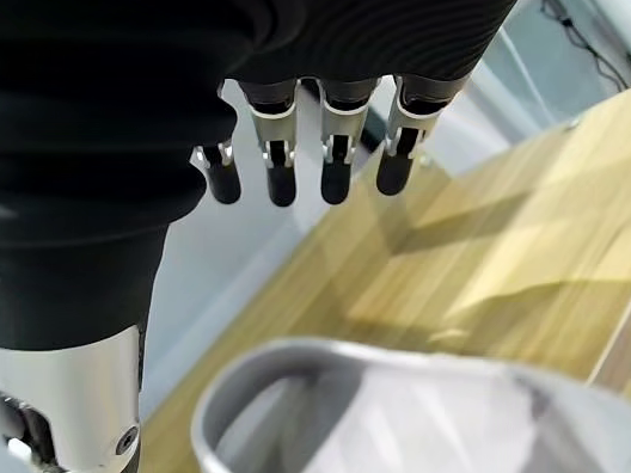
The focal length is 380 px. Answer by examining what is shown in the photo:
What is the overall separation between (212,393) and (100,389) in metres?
0.137

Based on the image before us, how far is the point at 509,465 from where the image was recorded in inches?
4.74

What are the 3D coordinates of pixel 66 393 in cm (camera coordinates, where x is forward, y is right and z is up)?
(6.4, -4.4, -2.8)

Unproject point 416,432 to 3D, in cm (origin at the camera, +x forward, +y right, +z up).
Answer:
(14.6, 4.0, -7.9)

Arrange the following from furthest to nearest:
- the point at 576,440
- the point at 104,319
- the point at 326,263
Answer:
the point at 326,263 > the point at 576,440 > the point at 104,319

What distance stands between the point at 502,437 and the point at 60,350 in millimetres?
134

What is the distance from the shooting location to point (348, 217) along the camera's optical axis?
17.91 inches

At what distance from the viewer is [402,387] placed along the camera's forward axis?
16.0cm

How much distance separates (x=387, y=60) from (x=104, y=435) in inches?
3.77

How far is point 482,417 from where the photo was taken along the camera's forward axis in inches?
5.22

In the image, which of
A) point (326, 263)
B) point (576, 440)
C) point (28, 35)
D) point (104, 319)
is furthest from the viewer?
point (326, 263)

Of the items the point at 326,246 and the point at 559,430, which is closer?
the point at 559,430

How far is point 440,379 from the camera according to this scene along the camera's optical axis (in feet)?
0.489

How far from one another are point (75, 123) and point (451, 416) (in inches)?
5.86

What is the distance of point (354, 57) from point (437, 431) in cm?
13.3

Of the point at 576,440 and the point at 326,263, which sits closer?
the point at 576,440

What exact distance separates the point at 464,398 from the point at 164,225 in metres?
0.129

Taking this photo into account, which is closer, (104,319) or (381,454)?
(104,319)

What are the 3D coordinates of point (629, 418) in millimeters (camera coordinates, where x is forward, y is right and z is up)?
(109, 93, -54)

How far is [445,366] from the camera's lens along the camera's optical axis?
150 millimetres

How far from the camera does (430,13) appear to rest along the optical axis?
0.227ft

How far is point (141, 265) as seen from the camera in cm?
6.4

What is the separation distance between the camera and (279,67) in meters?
0.081
